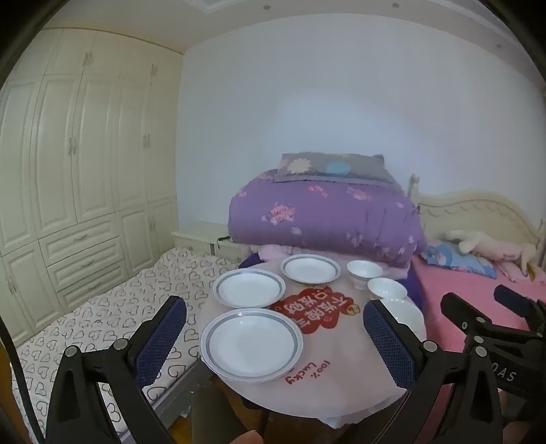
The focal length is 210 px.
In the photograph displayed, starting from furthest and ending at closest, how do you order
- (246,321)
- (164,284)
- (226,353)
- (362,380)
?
(164,284)
(246,321)
(226,353)
(362,380)

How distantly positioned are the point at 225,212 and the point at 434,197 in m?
1.783

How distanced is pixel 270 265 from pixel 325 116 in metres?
1.282

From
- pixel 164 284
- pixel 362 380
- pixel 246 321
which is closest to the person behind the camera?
pixel 362 380

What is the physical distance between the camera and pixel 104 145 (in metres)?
1.267

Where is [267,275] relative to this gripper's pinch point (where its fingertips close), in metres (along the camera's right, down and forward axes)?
(-0.016, 0.072, 0.488)

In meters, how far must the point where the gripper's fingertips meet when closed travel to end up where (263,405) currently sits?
0.235

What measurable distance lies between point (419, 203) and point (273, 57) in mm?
1702

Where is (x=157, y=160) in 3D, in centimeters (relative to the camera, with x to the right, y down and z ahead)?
(-117.4, -80.0, 182.9)

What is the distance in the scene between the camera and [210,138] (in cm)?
182.1

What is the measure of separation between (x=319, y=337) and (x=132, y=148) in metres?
2.089

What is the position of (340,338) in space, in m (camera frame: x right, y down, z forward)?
(0.134, 0.199, 0.379)

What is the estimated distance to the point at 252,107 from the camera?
158.1 centimetres

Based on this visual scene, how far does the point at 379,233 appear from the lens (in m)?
0.831

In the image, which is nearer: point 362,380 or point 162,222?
point 362,380

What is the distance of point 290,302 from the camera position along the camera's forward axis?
0.506 meters

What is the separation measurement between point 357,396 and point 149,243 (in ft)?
7.002

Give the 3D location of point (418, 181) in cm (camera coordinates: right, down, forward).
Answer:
(105.0, -41.5, 123.2)

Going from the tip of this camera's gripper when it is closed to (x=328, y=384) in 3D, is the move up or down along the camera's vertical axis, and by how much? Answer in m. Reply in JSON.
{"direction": "down", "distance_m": 0.197}

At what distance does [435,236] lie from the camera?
122.4cm

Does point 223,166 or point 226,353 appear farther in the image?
point 223,166

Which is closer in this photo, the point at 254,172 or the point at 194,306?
the point at 194,306

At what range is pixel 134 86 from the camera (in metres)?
1.324

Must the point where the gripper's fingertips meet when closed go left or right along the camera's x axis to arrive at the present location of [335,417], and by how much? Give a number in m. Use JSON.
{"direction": "right", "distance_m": 0.096}

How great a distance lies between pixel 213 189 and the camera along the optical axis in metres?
1.948

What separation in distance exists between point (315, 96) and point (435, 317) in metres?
1.620

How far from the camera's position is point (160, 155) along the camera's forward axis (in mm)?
1852
